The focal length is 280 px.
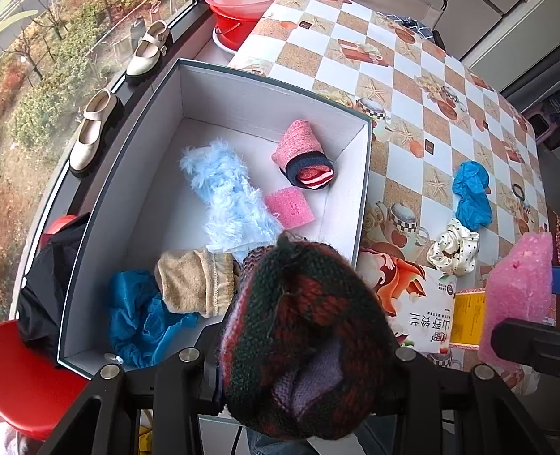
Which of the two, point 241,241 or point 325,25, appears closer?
point 241,241

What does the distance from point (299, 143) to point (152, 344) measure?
23.6cm

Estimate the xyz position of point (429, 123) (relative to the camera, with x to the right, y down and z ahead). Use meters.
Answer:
(0.258, -0.184, 0.404)

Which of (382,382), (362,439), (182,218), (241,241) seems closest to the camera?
(382,382)

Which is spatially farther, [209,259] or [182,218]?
[182,218]

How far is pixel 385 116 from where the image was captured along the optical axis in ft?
1.248

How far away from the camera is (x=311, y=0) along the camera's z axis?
42.7cm

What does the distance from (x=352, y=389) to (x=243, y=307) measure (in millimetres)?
36

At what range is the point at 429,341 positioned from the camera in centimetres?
23.6

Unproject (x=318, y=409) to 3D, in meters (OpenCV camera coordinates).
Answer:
(0.010, 0.050, 0.063)

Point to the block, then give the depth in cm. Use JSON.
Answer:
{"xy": [518, 299], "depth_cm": 7.5}

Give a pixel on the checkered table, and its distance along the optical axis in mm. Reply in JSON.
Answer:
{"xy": [438, 75], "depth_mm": 452}

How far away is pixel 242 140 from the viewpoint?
316 mm

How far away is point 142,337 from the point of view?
0.209 metres

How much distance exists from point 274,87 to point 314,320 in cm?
23.7

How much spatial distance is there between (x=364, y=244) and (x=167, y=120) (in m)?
0.266

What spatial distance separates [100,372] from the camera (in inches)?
2.50

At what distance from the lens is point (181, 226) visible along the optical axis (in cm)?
27.7

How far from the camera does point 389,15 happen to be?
0.696m
